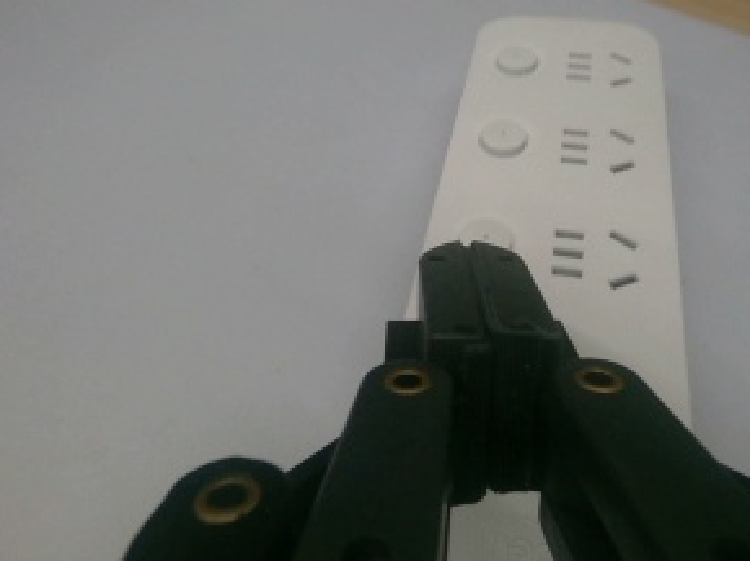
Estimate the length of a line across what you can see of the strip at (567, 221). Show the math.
True size ≈ 7.2 cm
Edge pixels: (424, 233), (674, 213)
Size in the image = √((674 - 424)² + (233 - 213)²) = 251 px
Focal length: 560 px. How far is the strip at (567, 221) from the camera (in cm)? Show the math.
Distance from the camera = focal length × true size / size in the image = 560 × 7.2 / 251 = 16.1 cm
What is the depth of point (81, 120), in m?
0.253
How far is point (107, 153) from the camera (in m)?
0.238
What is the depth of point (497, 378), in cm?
7.5
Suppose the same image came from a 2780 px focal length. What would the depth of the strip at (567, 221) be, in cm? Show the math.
Distance from the camera = focal length × true size / size in the image = 2780 × 7.2 / 251 = 79.7 cm
